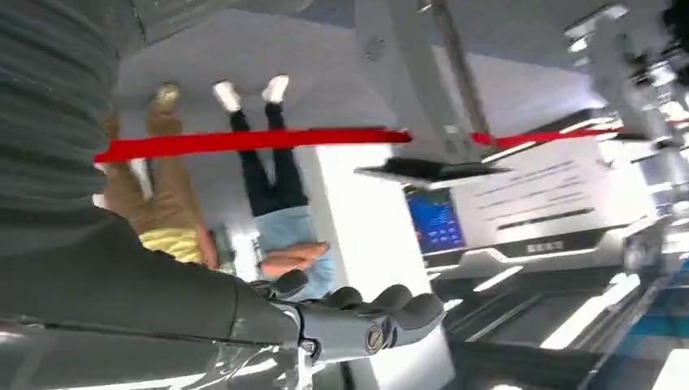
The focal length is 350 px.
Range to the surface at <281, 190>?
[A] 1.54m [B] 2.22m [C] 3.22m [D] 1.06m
B
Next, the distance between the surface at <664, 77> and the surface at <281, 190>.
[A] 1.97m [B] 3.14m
A
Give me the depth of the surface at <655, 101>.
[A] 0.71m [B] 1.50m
B
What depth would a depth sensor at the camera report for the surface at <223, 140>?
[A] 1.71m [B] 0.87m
B
